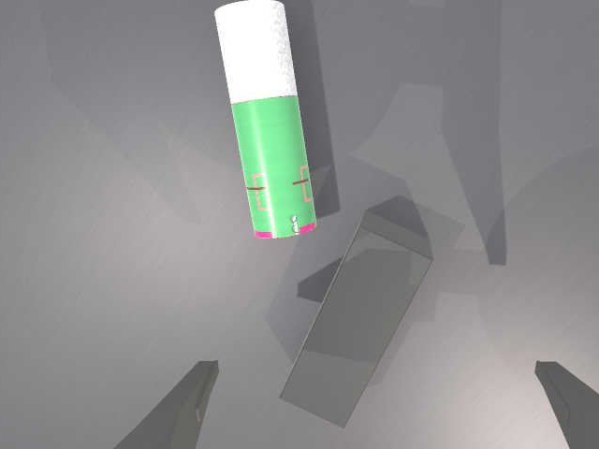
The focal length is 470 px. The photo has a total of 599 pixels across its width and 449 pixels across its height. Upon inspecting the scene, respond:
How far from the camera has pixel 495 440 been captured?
17.1cm

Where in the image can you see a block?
(357, 318)

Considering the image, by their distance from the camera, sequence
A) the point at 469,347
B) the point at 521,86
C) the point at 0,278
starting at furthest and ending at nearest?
the point at 0,278 > the point at 469,347 > the point at 521,86

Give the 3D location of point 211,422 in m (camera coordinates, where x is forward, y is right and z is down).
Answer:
(0.196, -0.036, 0.082)

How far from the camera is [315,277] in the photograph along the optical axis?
6.73 inches

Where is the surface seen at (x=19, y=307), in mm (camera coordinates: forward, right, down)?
(202, -115, 34)

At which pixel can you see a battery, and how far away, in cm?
(267, 116), 14.0 cm

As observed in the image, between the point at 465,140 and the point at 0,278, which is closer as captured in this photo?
the point at 465,140

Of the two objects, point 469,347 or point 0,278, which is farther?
point 0,278

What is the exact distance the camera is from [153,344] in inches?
7.60

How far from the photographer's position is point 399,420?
17.8cm

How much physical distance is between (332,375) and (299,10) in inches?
4.70

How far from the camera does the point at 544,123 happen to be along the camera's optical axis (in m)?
0.14

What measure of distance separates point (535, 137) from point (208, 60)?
11.1cm

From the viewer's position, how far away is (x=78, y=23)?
16.7 cm

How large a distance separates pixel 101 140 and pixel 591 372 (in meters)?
0.20

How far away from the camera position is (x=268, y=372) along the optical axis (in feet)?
0.61

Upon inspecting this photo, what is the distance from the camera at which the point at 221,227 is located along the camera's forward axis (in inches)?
6.85

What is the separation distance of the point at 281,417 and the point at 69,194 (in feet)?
0.39
